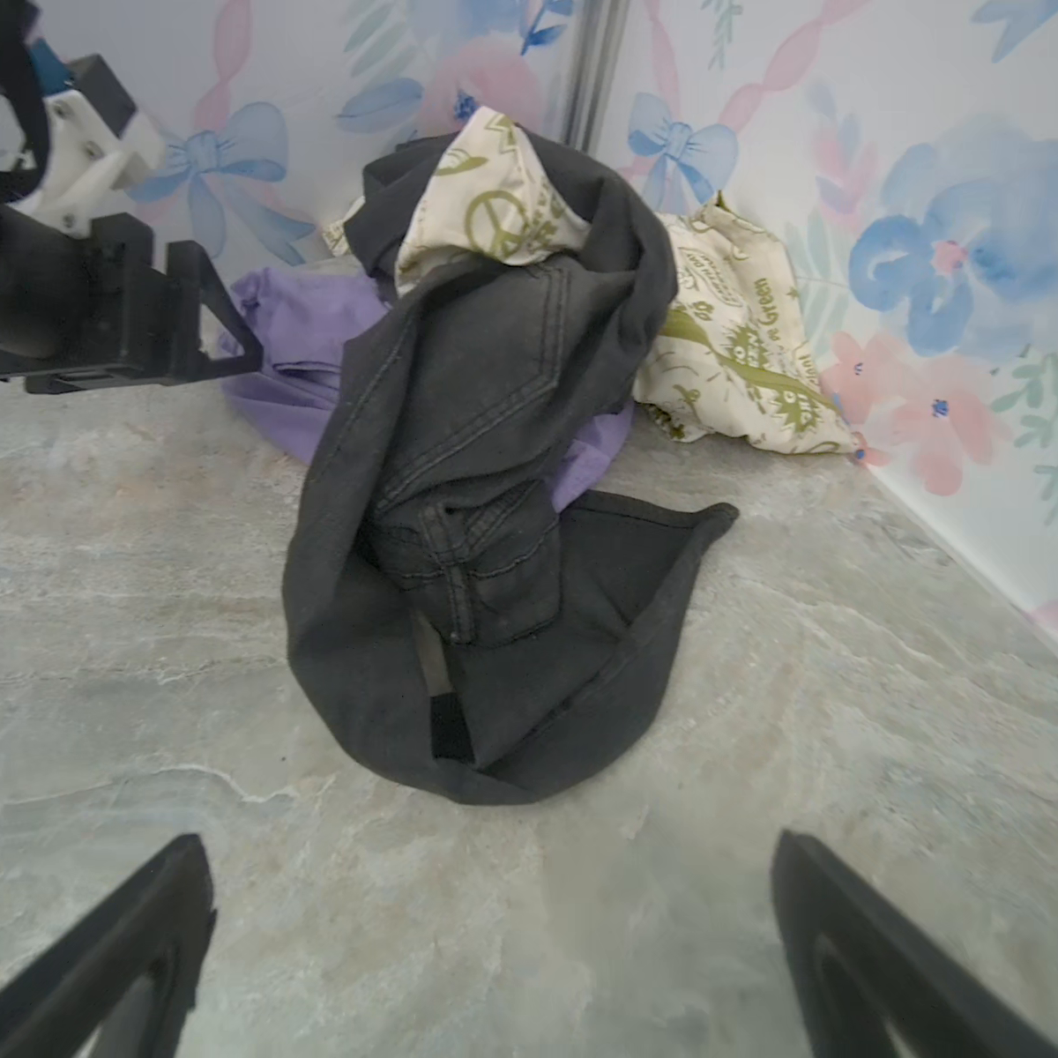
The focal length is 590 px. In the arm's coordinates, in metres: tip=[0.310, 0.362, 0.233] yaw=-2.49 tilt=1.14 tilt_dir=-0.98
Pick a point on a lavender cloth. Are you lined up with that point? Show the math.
Lavender cloth: at (307, 314)
Going straight down, the gripper lands at: (425, 968)
Offset right in the picture ≈ -0.112 m
Offset up in the picture ≈ 0.362 m
Picture right, in the arm's axes = (cos(yaw), sin(yaw)) = (cos(-2.49), sin(-2.49)) = (-0.795, -0.606)
Picture up, in the arm's axes = (-sin(yaw), cos(yaw)) = (0.606, -0.795)
Move = offset right · picture right + offset up · picture up = -0.112 · (-0.795, -0.606) + 0.362 · (0.606, -0.795) = (0.308, -0.220) m
Target = tip + move = (0.310, 0.362) + (0.308, -0.220) = (0.618, 0.142) m
Distance to move = √(0.308² + (-0.220)²) = 0.379 m
Lined up (within 0.02 m)? 0.379 ≥ 0.02, so no
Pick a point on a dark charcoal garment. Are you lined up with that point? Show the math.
Dark charcoal garment: at (501, 354)
Going straight down, the gripper lands at: (425, 968)
Offset right in the picture ≈ 0.015 m
Offset up in the picture ≈ 0.220 m
Picture right, in the arm's axes = (cos(yaw), sin(yaw)) = (cos(-2.49), sin(-2.49)) = (-0.795, -0.606)
Picture up, in the arm's axes = (-sin(yaw), cos(yaw)) = (0.606, -0.795)
Move = offset right · picture right + offset up · picture up = 0.015 · (-0.795, -0.606) + 0.220 · (0.606, -0.795) = (0.121, -0.184) m
Target = tip + move = (0.310, 0.362) + (0.121, -0.184) = (0.431, 0.178) m
Distance to move = √(0.121² + (-0.184)²) = 0.220 m
Lined up (within 0.02 m)? 0.220 ≥ 0.02, so no
